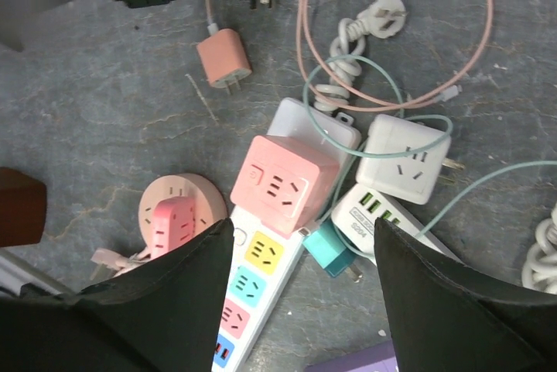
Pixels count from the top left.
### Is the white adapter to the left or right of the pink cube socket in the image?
right

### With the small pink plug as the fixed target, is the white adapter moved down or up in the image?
up

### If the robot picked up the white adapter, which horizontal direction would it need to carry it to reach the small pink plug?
left

